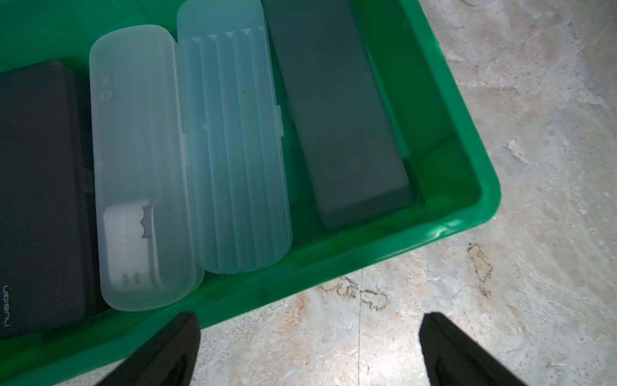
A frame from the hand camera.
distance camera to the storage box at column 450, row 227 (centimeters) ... 13.2
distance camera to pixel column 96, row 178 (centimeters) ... 18.6
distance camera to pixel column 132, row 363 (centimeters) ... 6.8
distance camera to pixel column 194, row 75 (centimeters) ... 19.2
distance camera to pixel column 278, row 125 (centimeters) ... 18.8
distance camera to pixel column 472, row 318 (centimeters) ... 18.8
